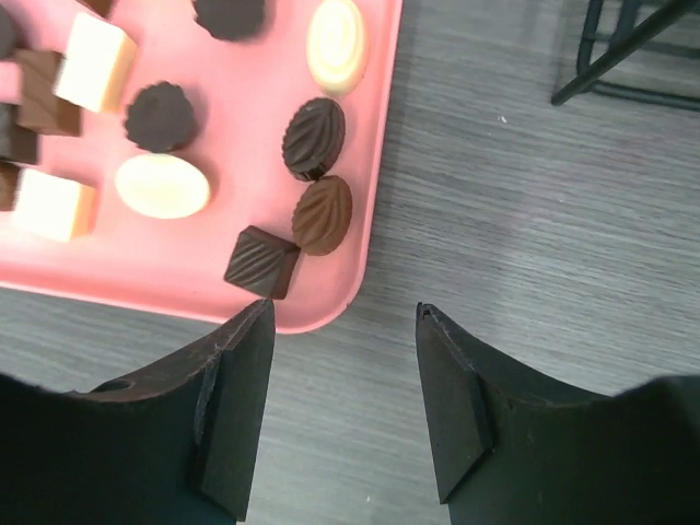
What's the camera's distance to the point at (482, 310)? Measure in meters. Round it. 0.19 m
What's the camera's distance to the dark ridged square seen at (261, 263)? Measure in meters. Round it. 0.18 m
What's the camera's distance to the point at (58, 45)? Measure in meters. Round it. 0.20 m
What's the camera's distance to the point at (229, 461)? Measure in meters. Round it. 0.09 m
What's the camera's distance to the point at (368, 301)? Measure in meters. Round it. 0.19 m
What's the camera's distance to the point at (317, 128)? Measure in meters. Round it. 0.17 m
